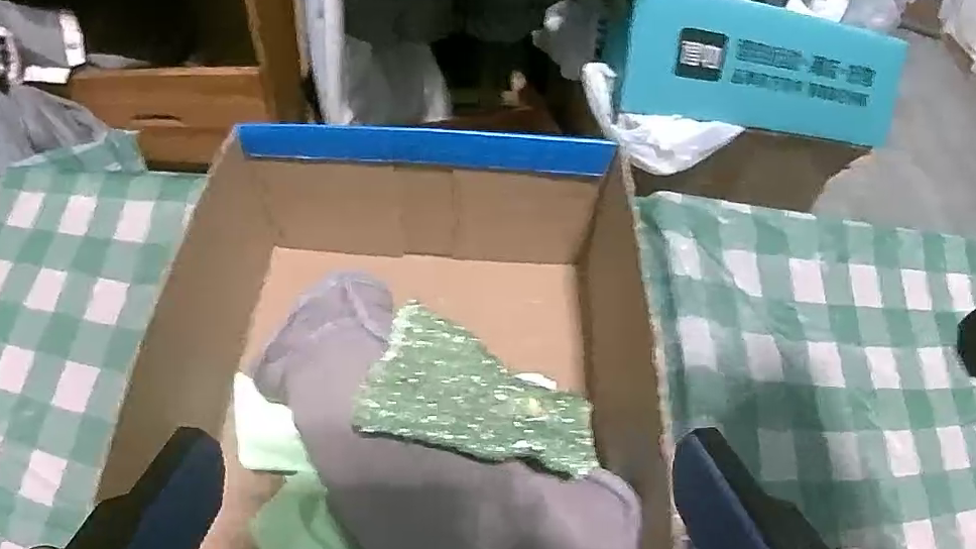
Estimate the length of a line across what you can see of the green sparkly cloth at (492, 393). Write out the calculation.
Actual size: about 10.4 cm
Endpoints: (373, 365), (591, 416)
Apparent size = sqrt((591 - 373)^2 + (416 - 365)^2) = 224 px
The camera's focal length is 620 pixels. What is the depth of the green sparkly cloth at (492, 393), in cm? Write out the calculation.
Distance from the camera = focal length * actual size / apparent size = 620 * 10.4 / 224 = 28.8 cm
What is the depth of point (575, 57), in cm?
67.6
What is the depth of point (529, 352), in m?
0.38
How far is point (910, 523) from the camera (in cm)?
29.8
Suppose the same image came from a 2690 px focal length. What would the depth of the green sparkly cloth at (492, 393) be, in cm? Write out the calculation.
Distance from the camera = focal length * actual size / apparent size = 2690 * 10.4 / 224 = 124.9 cm
